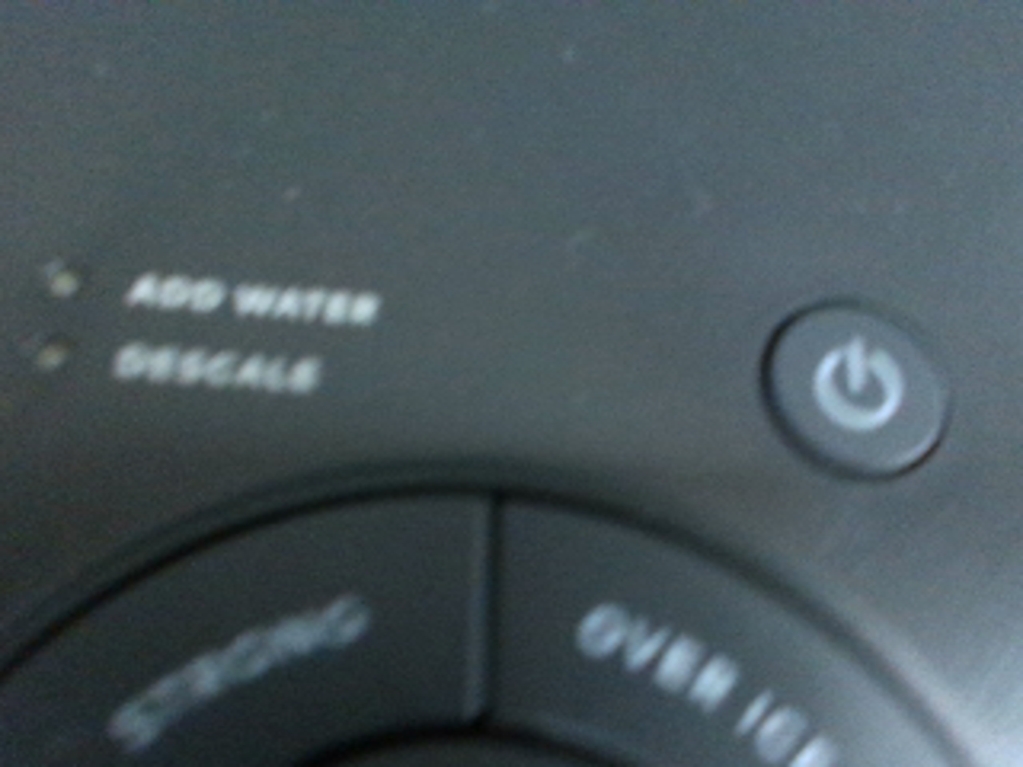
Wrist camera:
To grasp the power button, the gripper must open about 0.5 inches.
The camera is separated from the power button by 2.5 inches.
